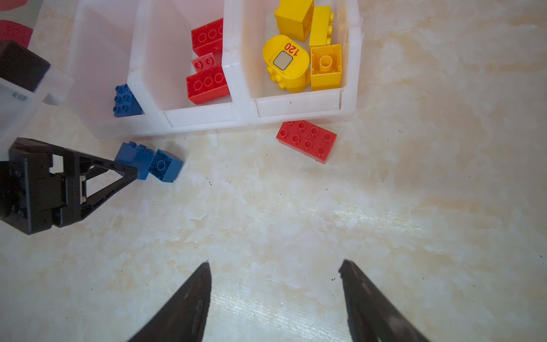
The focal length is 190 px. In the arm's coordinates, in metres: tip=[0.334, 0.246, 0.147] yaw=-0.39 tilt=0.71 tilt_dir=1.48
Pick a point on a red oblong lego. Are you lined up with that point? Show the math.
Red oblong lego: pixel (306, 141)
Spot straight below the gripper: (303, 239)
Error right in the picture ≈ 0.009 m
Error up in the picture ≈ 0.102 m
Picture right, in the arm's axes = (cos(yaw), sin(yaw)) = (cos(-0.39), sin(-0.39)) = (0.925, -0.380)
Picture up, in the arm's axes = (-sin(yaw), cos(yaw)) = (0.380, 0.925)
Move = error right × picture right + error up × picture up = 0.009 × (0.925, -0.380) + 0.102 × (0.380, 0.925) = (0.047, 0.091) m
New position = tip + move = (0.334, 0.246) + (0.047, 0.091) = (0.381, 0.337) m
Length of the move = √(0.047² + 0.091²) = 0.102 m
Lined up (within 0.02 m)? 0.102 ≥ 0.02, so no
